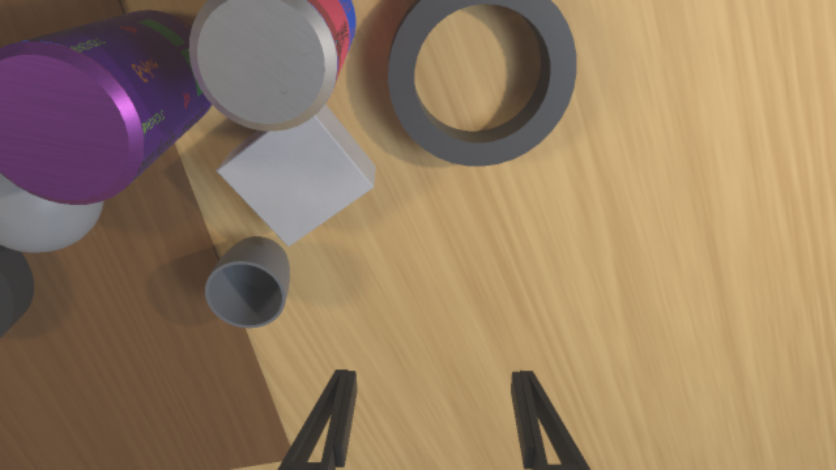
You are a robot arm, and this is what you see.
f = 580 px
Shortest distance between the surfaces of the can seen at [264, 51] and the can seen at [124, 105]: 3.1 centimetres
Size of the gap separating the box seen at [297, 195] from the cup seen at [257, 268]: 1.7 centimetres
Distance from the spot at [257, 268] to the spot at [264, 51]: 21.5 centimetres
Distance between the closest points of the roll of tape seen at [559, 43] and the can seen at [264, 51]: 2.1 centimetres
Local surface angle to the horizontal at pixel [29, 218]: 22°
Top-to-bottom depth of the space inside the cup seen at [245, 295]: 3.9 centimetres
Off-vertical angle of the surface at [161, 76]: 0°
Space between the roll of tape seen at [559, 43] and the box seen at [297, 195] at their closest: 3.3 centimetres
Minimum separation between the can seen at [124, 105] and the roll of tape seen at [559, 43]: 9.7 centimetres
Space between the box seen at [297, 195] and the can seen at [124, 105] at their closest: 2.6 centimetres
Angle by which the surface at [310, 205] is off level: 0°
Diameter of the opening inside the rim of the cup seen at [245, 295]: 4.5 centimetres
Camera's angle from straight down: 27°
